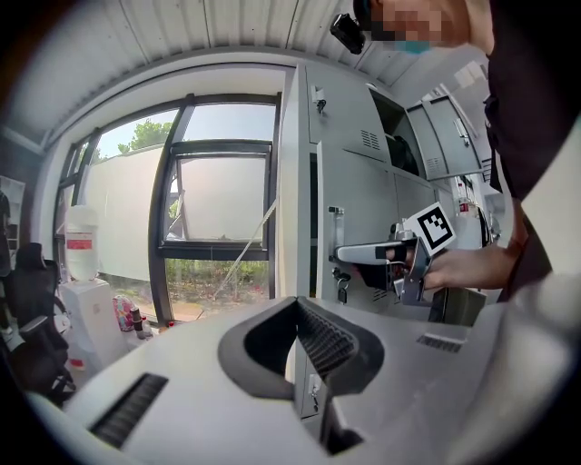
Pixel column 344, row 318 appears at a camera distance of 2.8 inches.
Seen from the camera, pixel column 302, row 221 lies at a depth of 11.7 inches.
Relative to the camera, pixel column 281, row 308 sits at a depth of 3.5 inches.
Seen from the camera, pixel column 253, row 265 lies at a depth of 40.3 inches.
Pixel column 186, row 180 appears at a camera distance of 37.3 inches.
